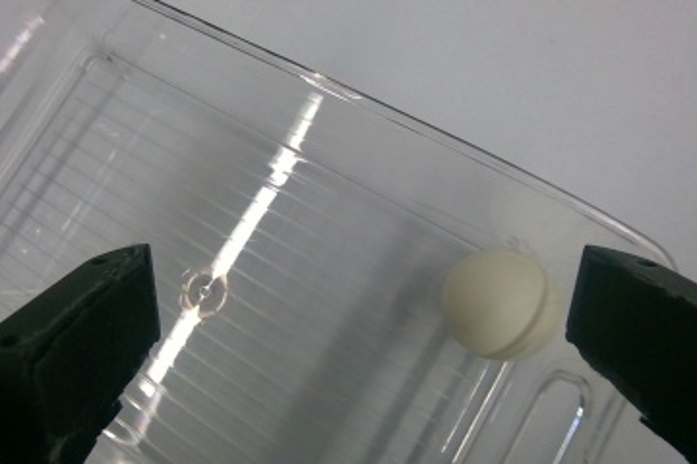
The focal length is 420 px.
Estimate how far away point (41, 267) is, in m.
0.201
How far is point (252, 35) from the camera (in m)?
0.210
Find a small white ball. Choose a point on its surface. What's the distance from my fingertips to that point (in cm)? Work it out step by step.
Where the fingertips would meet: pixel (363, 256), depth ≈ 11.2 cm
Small white ball: pixel (504, 310), depth ≈ 13.1 cm
Ahead = object depth - fingertip depth = 13.1 - 11.2 = 1.9 cm
Right of the fingertips ≈ 4.6 cm
Down from the fingertips ≈ 1.8 cm
Straight-line distance = sqrt(ahead^2 + right^2 + down^2) = sqrt(1.9^2 + 4.6^2 + 1.8^2) = 5.3 cm
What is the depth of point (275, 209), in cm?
19.1
